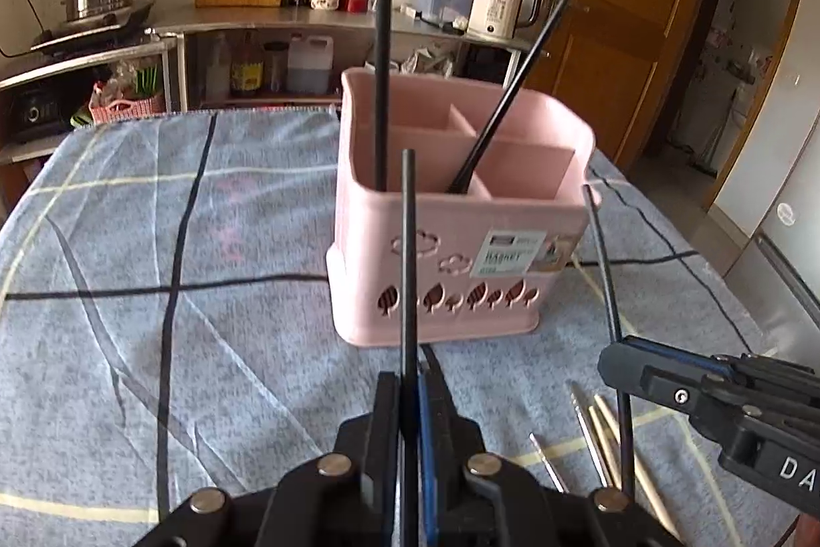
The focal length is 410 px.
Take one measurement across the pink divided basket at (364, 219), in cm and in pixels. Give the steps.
Real span ≈ 17.2 cm
Edges: (448, 341), (471, 81)
Span in pixels = √((471 - 448)² + (341 - 81)²) = 261 px
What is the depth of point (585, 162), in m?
0.234
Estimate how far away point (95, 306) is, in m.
0.225
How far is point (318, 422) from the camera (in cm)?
20.7
